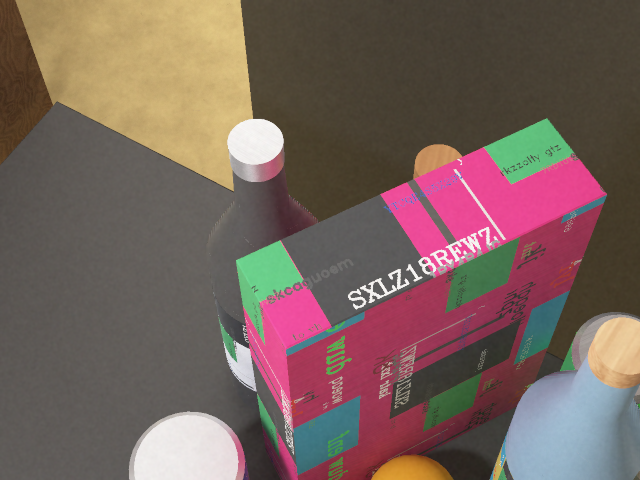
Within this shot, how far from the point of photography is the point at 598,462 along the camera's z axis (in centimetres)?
59.7

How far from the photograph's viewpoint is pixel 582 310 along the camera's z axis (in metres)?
1.374

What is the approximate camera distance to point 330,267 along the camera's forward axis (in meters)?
0.570

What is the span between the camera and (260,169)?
59.4 cm

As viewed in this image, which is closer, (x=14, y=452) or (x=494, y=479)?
(x=494, y=479)

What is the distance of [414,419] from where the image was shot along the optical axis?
2.427 ft

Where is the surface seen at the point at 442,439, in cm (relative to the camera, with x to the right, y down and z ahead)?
(8.9, 14.5, 81.1)

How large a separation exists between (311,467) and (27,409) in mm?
251

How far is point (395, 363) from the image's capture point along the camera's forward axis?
0.638 m

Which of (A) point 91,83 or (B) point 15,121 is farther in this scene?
(A) point 91,83

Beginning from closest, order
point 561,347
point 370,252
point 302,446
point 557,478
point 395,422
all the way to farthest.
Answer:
point 370,252, point 557,478, point 302,446, point 395,422, point 561,347

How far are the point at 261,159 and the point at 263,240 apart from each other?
72 millimetres

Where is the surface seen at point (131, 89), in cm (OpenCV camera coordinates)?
(-32.5, -25.9, 191.9)

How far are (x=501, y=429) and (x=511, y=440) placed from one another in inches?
7.51

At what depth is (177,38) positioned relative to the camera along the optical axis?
1.975 metres

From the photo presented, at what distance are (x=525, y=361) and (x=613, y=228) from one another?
49.3 centimetres

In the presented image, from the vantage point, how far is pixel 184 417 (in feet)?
2.364
